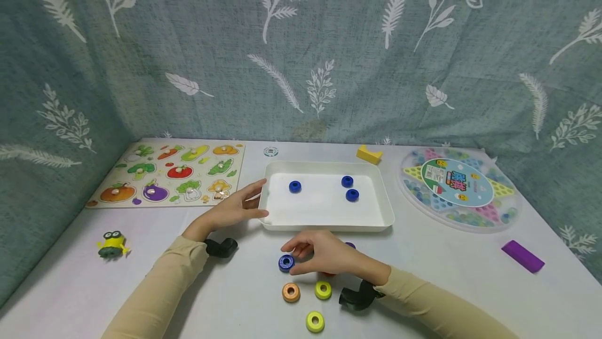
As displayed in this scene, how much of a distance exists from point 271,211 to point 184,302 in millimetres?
221

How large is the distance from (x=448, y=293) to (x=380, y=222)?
18.3cm

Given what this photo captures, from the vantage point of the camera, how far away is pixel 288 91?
22.32 inches

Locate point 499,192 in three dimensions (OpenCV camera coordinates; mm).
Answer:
(453, 61, 541)

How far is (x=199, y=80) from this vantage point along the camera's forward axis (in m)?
0.54

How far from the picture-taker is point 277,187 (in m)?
0.53

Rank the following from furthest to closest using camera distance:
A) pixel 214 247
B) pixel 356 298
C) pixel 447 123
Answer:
pixel 447 123
pixel 214 247
pixel 356 298

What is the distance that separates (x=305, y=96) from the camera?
0.58m

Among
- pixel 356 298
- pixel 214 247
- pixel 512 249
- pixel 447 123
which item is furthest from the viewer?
pixel 447 123

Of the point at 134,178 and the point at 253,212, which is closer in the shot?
the point at 253,212

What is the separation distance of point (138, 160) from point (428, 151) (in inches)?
29.94

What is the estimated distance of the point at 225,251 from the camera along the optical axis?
396 mm

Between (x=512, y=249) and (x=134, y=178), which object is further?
(x=134, y=178)

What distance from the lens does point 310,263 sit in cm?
34.8

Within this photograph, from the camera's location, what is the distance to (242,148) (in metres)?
0.62

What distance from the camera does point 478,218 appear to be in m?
0.49

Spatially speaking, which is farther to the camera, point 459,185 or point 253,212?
point 459,185

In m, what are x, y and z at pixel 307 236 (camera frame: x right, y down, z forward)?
(-0.001, 0.121, 0.370)

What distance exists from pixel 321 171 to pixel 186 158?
34.7 centimetres

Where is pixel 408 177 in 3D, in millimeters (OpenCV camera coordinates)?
(247, 22, 565)

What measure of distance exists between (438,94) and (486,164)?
0.826ft

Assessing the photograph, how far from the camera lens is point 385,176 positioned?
57.3 centimetres

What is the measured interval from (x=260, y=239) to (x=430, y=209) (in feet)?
1.22
